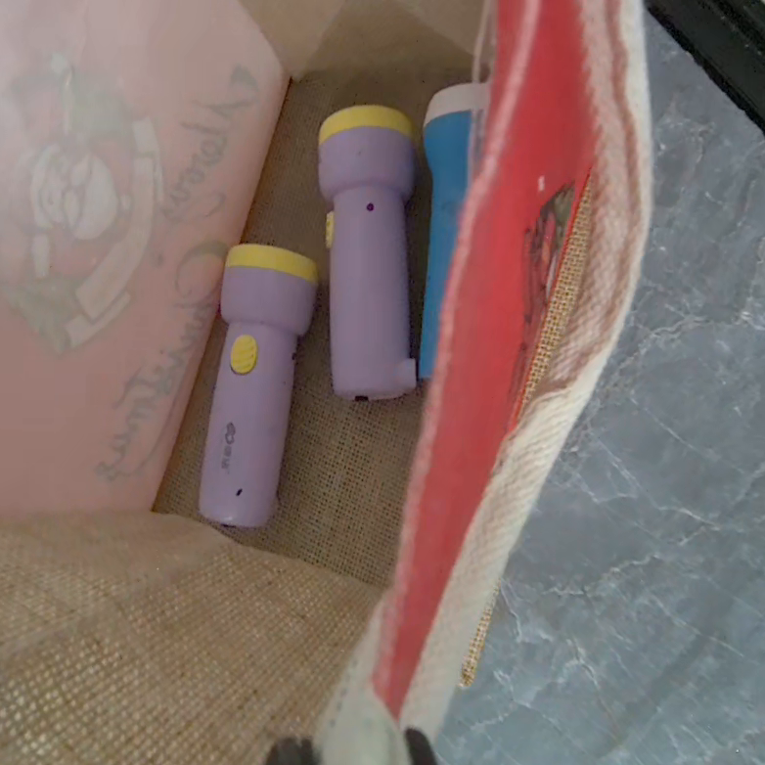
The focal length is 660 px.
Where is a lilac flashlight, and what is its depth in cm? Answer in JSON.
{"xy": [266, 301], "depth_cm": 29.3}
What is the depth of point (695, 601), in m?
0.263
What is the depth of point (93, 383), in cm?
26.2
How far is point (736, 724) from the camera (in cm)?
25.3
